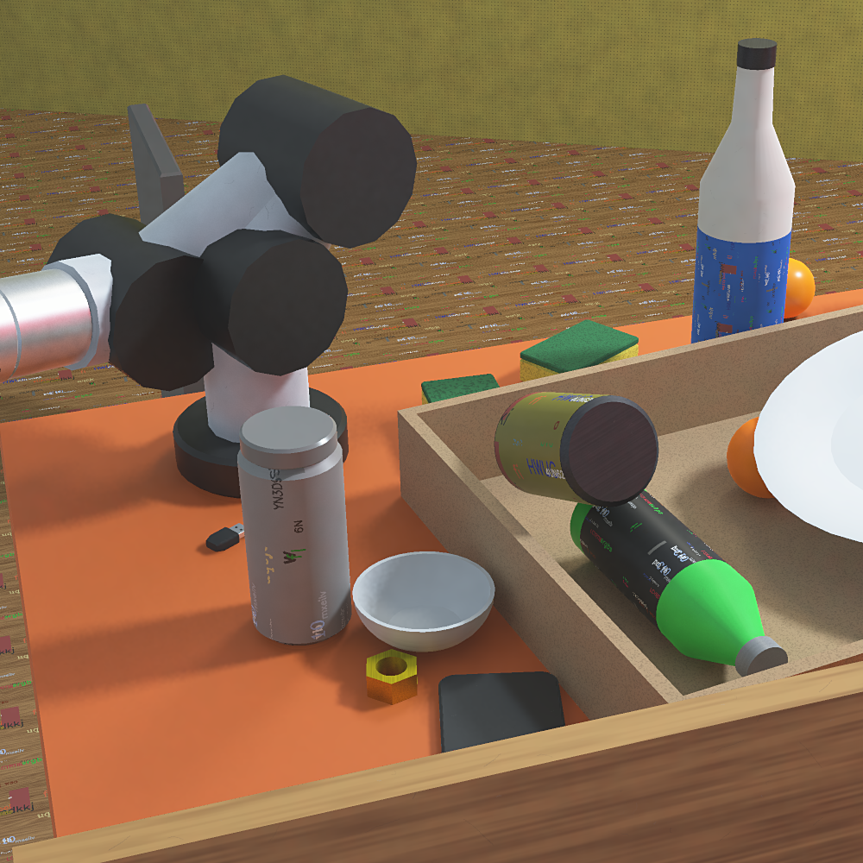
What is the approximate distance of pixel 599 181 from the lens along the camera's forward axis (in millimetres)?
4038

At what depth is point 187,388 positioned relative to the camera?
8.149 ft

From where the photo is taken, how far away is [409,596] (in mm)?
1111

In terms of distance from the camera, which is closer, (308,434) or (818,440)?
(308,434)

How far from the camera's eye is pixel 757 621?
39.67 inches

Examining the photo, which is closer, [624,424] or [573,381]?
[624,424]

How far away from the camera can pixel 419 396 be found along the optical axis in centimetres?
139.4

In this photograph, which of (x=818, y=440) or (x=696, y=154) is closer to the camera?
(x=818, y=440)

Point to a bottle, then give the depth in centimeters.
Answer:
(745, 211), 127.4 centimeters

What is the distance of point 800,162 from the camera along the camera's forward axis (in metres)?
4.12

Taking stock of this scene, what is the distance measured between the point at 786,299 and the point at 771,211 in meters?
0.22

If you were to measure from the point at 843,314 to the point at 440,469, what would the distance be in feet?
1.34

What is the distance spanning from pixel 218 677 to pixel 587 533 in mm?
271

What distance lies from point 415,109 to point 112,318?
3312 mm

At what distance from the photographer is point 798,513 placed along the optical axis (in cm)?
111.3

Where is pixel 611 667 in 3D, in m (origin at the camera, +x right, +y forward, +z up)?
(0.107, 0.955, -0.141)

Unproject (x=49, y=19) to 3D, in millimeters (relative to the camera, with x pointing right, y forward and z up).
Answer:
(-1083, 4546, 1168)

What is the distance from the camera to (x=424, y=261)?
3.61 m
